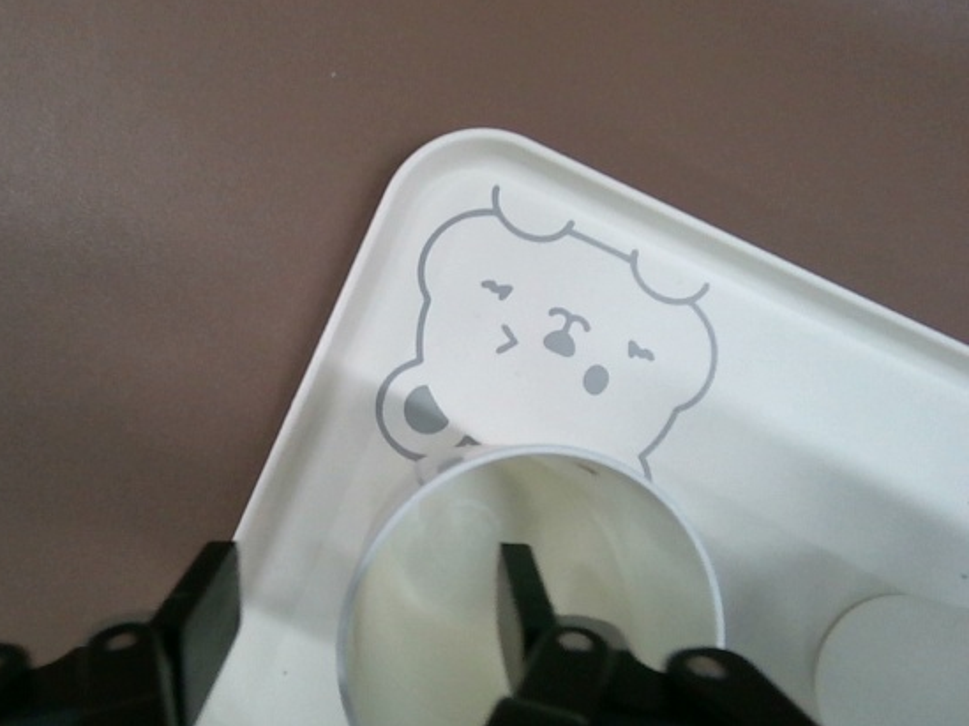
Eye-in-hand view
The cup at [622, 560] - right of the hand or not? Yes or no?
yes
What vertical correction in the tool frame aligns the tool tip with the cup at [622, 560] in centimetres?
up: 0.8 cm
